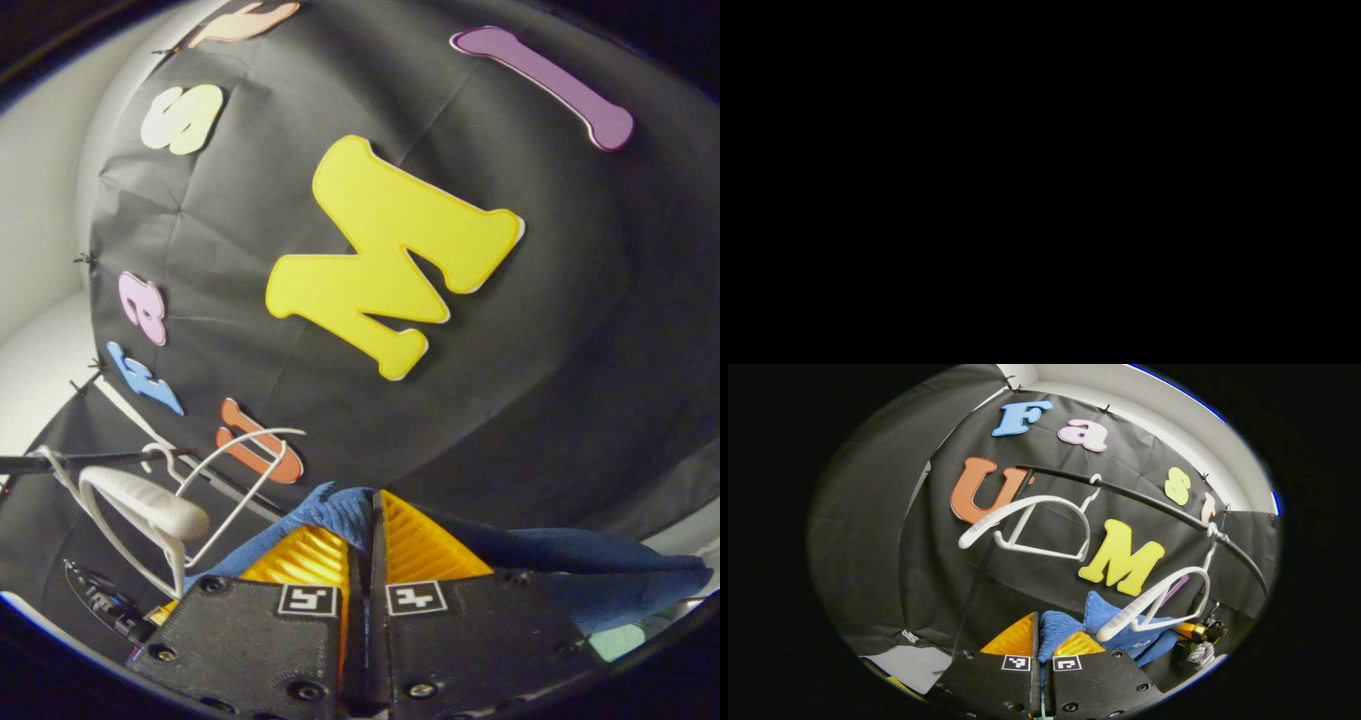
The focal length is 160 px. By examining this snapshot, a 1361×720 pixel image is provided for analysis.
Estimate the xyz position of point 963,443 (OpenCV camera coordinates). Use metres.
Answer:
(-0.338, -0.487, 0.469)

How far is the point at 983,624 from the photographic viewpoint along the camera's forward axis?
62.7cm

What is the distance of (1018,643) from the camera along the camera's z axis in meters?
0.08

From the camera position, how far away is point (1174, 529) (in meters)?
0.56

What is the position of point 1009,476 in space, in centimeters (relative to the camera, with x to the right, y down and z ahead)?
(-12.6, -28.7, 52.3)

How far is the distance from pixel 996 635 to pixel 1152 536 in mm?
886

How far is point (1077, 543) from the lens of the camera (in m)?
0.56

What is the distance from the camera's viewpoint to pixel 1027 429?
1.579 feet

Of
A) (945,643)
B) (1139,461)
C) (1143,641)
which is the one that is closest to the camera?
(1143,641)

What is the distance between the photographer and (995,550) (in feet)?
1.83

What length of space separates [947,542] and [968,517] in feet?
0.52

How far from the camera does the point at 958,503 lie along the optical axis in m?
0.53

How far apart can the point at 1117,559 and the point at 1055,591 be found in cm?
27.5

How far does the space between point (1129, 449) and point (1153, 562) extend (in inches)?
22.86

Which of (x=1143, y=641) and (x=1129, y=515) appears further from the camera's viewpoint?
(x=1129, y=515)

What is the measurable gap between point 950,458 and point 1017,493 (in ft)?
1.49

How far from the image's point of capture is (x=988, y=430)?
0.47 meters

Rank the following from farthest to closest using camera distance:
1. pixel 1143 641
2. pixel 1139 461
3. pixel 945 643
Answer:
pixel 945 643 → pixel 1139 461 → pixel 1143 641

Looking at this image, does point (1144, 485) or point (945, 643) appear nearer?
point (1144, 485)

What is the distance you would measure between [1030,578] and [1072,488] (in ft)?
1.36

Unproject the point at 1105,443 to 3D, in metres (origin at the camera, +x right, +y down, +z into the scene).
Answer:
(0.269, -0.500, 0.510)

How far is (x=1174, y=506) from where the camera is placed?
54.1 centimetres
